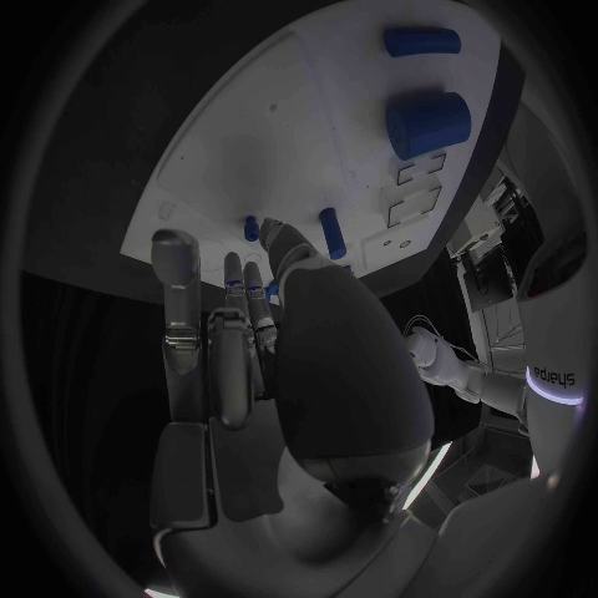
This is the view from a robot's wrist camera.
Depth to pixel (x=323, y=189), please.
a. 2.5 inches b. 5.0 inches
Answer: b
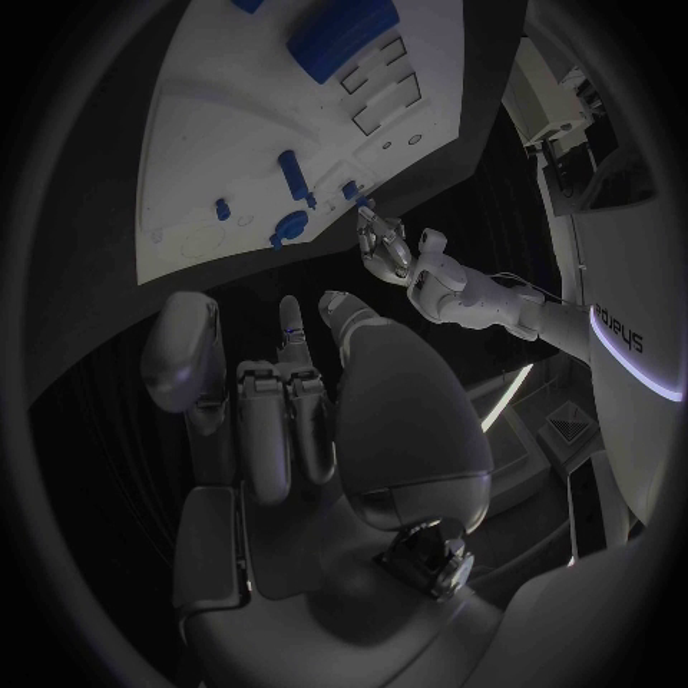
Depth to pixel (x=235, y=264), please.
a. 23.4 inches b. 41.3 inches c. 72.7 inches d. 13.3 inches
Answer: d
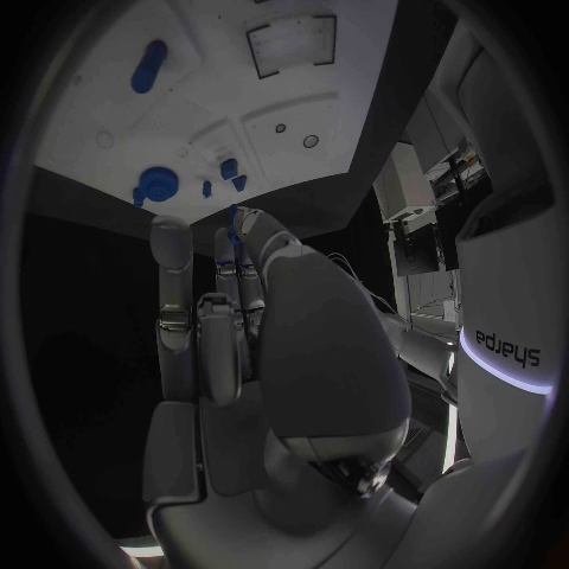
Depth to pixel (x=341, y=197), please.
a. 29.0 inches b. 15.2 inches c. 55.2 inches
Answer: b
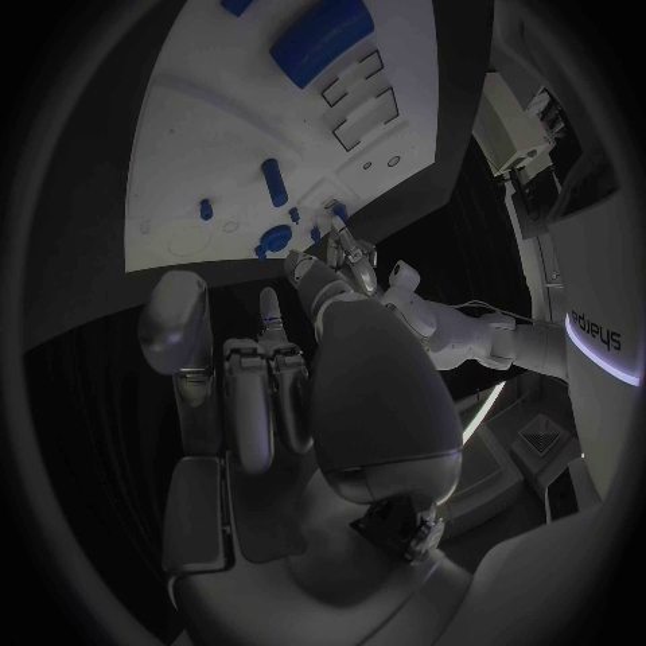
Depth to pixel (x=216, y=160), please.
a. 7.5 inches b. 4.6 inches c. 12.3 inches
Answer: b
